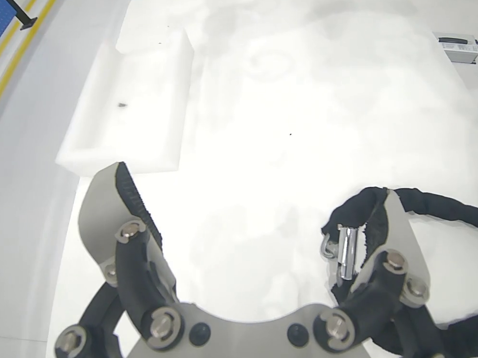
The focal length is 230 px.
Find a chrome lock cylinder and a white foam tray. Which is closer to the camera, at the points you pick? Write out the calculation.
Chrome lock cylinder: at (347, 251), depth: about 22.6 cm
White foam tray: at (126, 117), depth: about 36.4 cm
Comparison: 22.6 < 36.4
Answer: chrome lock cylinder
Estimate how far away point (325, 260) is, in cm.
25.4
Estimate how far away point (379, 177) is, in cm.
28.6
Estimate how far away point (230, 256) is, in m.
0.27
